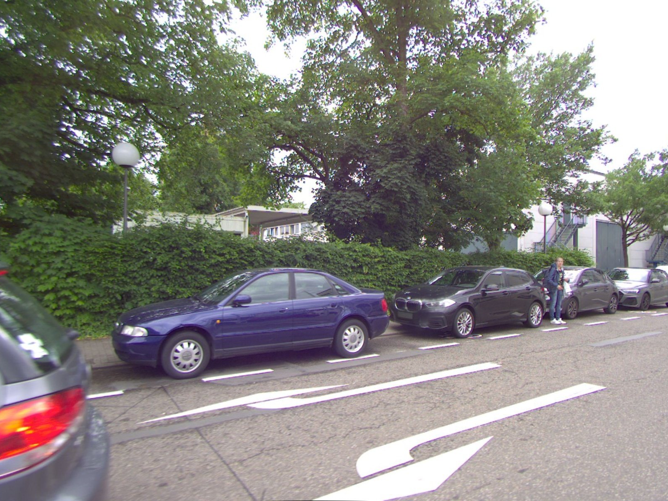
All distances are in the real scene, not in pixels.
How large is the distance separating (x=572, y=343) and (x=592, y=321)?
3685 mm

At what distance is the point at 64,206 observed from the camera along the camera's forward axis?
35.5 feet

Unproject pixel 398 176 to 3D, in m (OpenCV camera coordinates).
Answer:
(1.82, -2.01, 11.78)

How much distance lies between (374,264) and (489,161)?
5.37 metres

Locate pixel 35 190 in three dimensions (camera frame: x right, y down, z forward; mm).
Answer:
(-7027, -1357, 9412)

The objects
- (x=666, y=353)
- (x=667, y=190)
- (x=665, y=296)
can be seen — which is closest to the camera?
(x=666, y=353)

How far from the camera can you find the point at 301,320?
20.1ft

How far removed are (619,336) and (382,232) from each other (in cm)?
818

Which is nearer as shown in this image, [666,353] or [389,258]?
[666,353]

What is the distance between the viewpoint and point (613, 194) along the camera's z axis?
25.5 meters

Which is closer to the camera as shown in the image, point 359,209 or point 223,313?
point 223,313

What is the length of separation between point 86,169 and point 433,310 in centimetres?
924

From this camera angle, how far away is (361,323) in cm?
690

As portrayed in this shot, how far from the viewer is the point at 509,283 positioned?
9.77m

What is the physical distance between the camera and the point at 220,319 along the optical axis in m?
5.55

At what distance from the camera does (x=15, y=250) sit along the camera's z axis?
6.98 metres

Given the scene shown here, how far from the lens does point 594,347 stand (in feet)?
23.8

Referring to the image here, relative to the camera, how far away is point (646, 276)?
14.9m

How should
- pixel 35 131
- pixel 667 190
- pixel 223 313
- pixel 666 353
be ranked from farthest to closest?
pixel 667 190, pixel 35 131, pixel 666 353, pixel 223 313

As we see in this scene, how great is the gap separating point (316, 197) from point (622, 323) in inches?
346

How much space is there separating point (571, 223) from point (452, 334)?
26191 mm

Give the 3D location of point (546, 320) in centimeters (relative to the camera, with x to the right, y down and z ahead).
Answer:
(551, 175, 1091)

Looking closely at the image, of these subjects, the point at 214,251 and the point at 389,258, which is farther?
the point at 389,258
